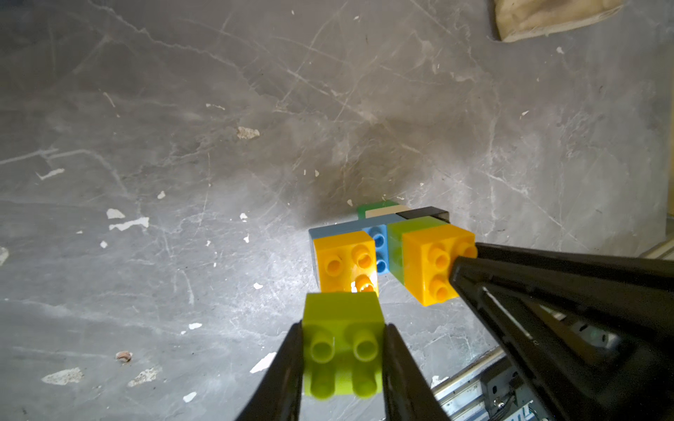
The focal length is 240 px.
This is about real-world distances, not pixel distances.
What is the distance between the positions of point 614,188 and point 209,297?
466mm

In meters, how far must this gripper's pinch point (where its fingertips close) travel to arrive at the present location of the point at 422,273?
0.051

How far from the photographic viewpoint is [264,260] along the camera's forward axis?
0.190 metres

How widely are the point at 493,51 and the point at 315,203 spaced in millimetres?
209

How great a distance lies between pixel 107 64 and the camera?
0.145m

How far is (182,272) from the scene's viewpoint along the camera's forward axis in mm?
176

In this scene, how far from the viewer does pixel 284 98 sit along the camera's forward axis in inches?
6.89

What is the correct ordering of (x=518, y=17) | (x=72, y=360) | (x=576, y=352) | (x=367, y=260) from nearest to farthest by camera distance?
(x=576, y=352)
(x=367, y=260)
(x=72, y=360)
(x=518, y=17)

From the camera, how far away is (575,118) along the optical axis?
0.839 feet

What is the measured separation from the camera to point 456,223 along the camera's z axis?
23.6 cm

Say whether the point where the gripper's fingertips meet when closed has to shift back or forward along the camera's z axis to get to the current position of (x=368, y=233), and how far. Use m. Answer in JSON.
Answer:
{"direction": "forward", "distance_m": 0.052}

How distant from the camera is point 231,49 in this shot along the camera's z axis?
0.161 meters

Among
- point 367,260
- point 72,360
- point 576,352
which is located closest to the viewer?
point 576,352

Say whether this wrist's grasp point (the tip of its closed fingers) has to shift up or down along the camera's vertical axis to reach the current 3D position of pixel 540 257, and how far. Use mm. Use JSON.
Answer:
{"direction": "up", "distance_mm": 29}

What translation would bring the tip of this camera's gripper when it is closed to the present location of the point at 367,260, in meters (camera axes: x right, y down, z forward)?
(0.016, -0.023, 0.034)

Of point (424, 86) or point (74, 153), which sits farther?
point (424, 86)

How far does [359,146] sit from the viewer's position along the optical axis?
0.196m

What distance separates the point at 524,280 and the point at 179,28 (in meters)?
0.230

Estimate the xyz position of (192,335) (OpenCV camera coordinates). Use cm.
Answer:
(-11.5, 9.5, 18.5)

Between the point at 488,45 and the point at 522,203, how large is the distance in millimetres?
154

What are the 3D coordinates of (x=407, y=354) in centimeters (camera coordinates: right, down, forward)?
(2.2, 4.5, 7.6)

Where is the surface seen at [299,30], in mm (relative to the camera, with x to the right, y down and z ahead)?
(-29, -119, 170)

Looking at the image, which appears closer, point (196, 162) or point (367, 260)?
point (367, 260)

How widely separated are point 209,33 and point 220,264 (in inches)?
6.00

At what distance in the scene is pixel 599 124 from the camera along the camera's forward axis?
267mm
